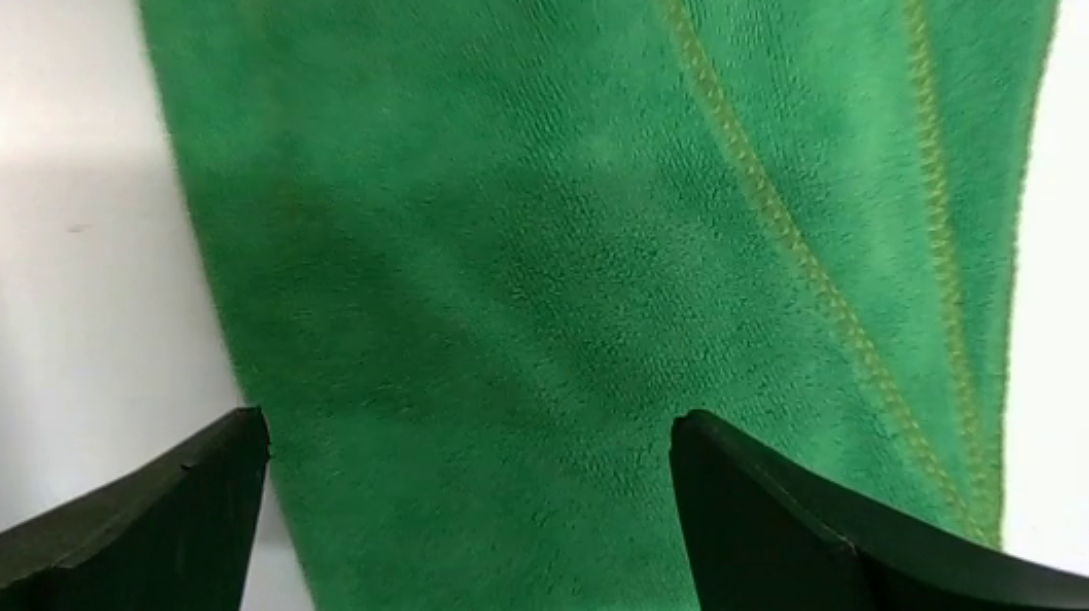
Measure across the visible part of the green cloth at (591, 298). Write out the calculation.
Actual span ≈ 17.1 cm
Opposite edges: (217, 298), (1009, 298)
Span in the image = 1009 − 217 = 792 px
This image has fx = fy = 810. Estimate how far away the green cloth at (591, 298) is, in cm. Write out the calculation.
Depth = focal length × actual span / span in the image = 810 × 17.1 / 792 = 17.5 cm
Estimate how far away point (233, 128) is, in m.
0.17
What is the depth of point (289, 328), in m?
0.18
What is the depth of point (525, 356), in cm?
17.1
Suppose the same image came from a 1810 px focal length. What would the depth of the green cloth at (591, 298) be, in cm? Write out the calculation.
Depth = focal length × actual span / span in the image = 1810 × 17.1 / 792 = 39.1 cm
